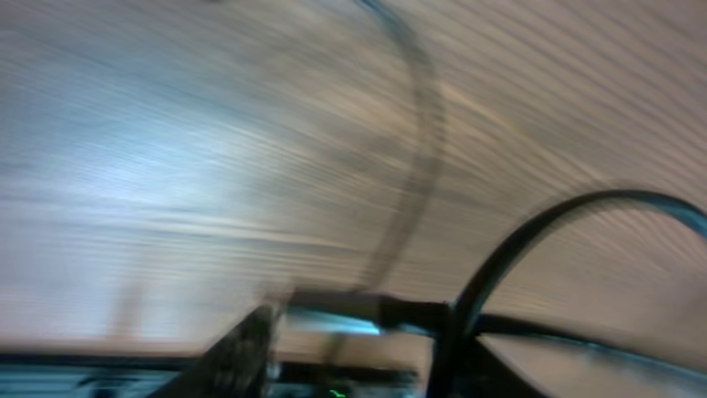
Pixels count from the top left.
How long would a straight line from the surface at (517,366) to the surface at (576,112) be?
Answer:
51.1 centimetres
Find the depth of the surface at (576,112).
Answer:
29.5 centimetres
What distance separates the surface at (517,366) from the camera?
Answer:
63.3 centimetres
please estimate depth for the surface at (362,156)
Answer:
27.4 centimetres
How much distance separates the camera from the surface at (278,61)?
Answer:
21.6 centimetres
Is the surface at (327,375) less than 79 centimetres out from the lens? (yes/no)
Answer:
yes
